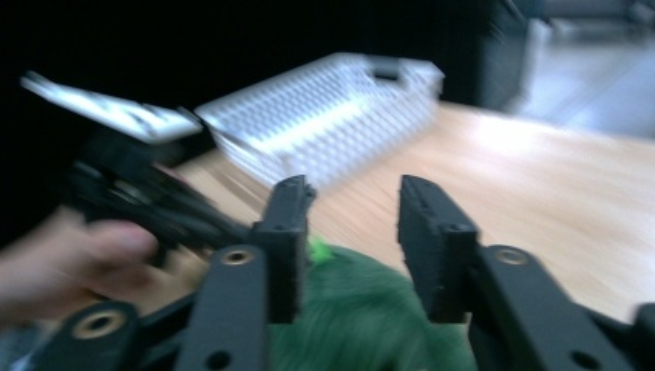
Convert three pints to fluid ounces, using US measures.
48 fluid ounces
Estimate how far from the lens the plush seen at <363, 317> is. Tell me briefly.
About 9.8 inches.
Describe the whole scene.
A blurry view past two dark gripper jaws shows a soft-looking object between them and a wooden surface beyond. A basket sits towards the back, and a hand is at the left beside a black device. The background is mostly dark, with a paler floor at the upper right.
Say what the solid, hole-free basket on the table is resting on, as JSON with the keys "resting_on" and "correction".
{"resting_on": "the tabletop", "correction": "The basket isn't solid; its sides are perforated with many holes."}
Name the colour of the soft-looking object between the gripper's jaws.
Dark green
